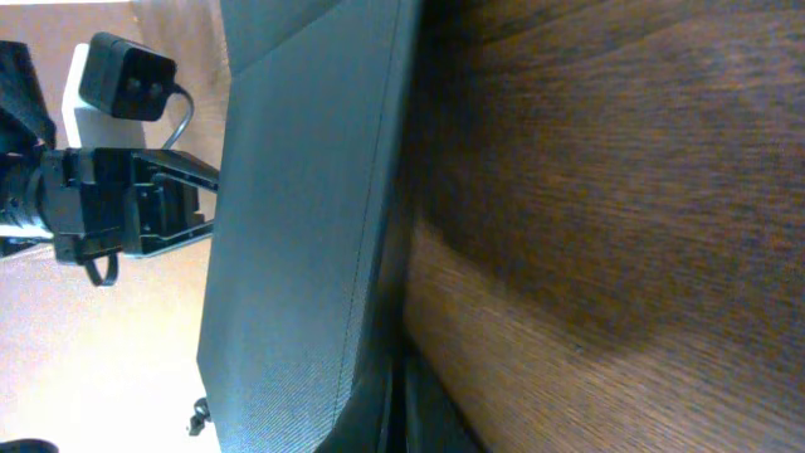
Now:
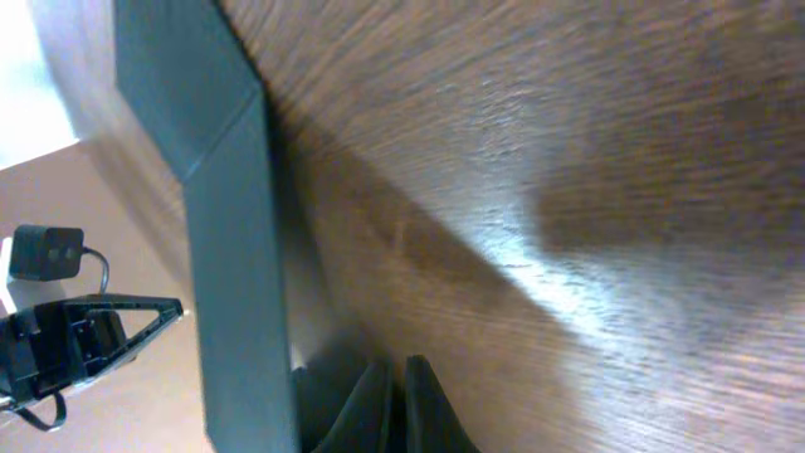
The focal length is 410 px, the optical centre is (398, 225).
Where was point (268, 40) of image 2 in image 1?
out of view
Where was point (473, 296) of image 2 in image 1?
[719, 362]
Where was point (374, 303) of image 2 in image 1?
[482, 297]
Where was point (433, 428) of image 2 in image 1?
on the gripper
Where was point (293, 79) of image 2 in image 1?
out of view
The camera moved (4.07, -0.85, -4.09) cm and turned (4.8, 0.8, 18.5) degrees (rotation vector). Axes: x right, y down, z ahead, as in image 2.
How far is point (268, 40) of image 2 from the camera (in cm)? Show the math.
Match in image 1: out of view, so can't triangulate
Depth by eye ≈ 12.1 cm
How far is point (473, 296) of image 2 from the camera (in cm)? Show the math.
Match in image 1: (719, 362)
Lens distortion: small
Without the rotation = (719, 362) rotated by (-4.8, -0.8, -18.5) degrees = (749, 288)
Shift in x = 749 − 473 = 276 px
Pixels from centre = 749 − 398 = 351 px
Depth = (focal length × move right − pixels from centre × move ahead) / shift = (410 × 4.07 − 351 × (-4.09)) / 276 = (1668.7 − (-1435.59)) / 276 = 3104.29 / 276 = 11.2 cm
